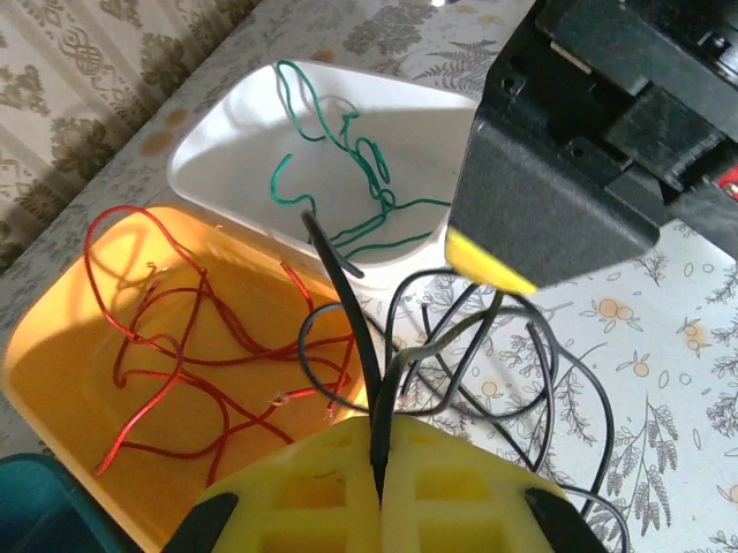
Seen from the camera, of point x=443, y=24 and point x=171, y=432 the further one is point x=443, y=24.
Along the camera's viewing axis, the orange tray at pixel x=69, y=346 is 334 mm out.
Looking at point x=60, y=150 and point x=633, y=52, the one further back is point x=60, y=150.
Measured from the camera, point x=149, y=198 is 443 mm away.
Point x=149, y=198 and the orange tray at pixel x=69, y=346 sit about 170 mm from each other.
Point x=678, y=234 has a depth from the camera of 302 mm.
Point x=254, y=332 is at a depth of 332 mm.
